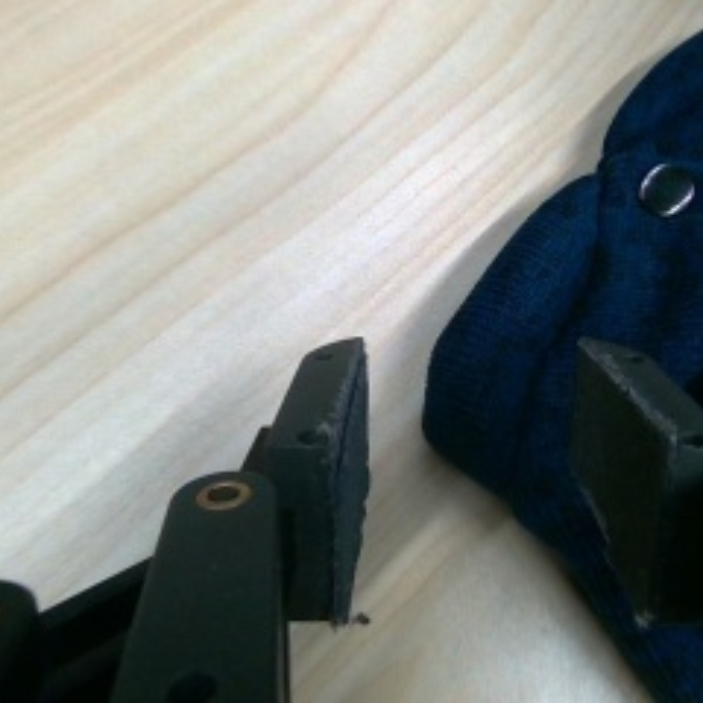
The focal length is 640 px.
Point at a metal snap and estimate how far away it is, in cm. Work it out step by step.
Pixel: (672, 191)
Opposite edges: (640, 190), (695, 190)
Apparent size = 695 - 640 = 55 px
Actual size ≈ 1.2 cm
Distance from the camera = focal length × actual size / apparent size = 640 × 1.2 / 55 = 14.0 cm
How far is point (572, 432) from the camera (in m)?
0.101
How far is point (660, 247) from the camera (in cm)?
14.5
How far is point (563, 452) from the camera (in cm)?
10.8
